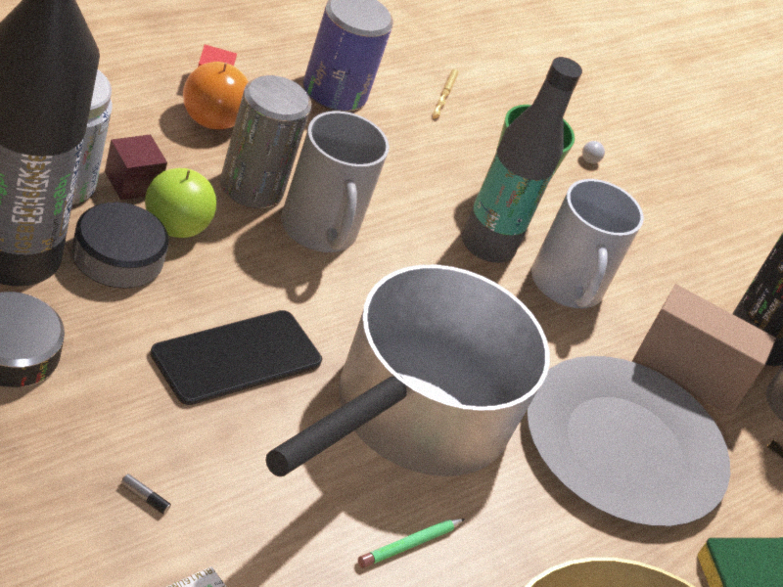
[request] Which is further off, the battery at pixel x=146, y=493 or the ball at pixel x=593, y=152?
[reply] ball
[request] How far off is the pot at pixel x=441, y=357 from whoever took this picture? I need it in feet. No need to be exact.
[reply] 5
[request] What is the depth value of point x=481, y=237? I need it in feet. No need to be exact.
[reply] 5
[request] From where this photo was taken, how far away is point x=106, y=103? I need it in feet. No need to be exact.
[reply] 5
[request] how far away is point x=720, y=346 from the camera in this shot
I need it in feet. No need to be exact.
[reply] 5
